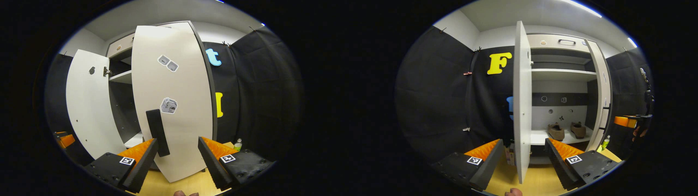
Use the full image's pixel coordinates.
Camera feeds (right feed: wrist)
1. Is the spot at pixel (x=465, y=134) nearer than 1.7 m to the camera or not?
yes
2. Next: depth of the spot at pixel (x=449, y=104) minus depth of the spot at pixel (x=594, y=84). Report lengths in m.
roughly 0.125 m
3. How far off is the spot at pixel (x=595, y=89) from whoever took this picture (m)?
roughly 0.487 m
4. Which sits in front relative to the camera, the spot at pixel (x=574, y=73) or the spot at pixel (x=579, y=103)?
the spot at pixel (x=574, y=73)
